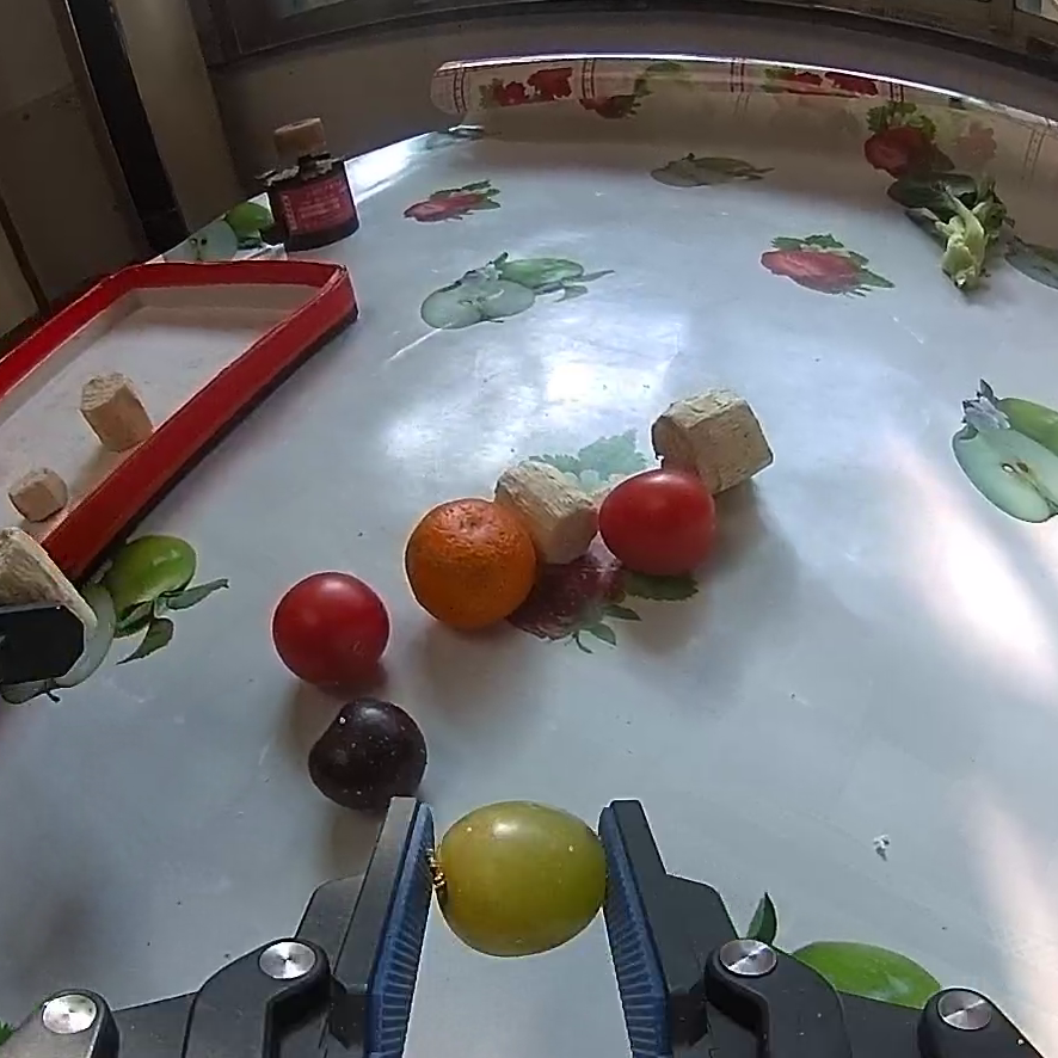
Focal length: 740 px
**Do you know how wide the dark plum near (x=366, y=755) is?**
2.6cm.

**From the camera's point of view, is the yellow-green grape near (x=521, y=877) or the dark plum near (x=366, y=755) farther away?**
The dark plum.

